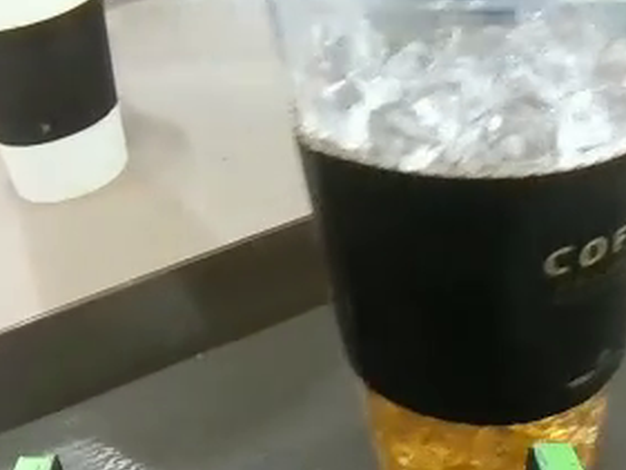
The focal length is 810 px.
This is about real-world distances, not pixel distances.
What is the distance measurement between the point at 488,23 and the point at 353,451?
0.15 meters

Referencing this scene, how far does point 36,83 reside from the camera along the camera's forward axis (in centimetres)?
34.6

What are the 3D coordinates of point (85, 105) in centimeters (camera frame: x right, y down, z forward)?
(-10.7, -6.0, 36.7)

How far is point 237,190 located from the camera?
1.202 ft

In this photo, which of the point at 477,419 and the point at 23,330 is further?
the point at 23,330

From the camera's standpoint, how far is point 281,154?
388 mm

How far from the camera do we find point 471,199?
12.7 centimetres

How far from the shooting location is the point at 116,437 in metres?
0.24

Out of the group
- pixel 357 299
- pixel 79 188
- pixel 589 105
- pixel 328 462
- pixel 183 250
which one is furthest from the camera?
pixel 79 188

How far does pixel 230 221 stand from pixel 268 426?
0.12 metres

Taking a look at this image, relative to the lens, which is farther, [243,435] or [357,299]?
[243,435]

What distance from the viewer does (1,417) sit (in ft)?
0.82

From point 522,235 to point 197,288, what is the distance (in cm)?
16.0

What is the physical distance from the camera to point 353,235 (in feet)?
0.48

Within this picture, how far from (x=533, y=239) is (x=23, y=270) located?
264 mm

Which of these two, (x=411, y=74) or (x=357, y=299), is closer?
(x=411, y=74)

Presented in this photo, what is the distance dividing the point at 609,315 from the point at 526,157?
0.145 ft

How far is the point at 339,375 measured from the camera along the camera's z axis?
25.3cm

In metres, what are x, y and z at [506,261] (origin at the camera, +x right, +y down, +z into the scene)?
(0.032, 0.005, 0.132)

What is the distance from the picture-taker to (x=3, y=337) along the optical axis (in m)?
0.25

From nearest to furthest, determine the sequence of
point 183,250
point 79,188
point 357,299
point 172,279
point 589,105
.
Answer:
point 589,105 → point 357,299 → point 172,279 → point 183,250 → point 79,188

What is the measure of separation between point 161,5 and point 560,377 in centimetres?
56.0

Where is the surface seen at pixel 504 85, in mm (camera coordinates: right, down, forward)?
(29, -23, 118)
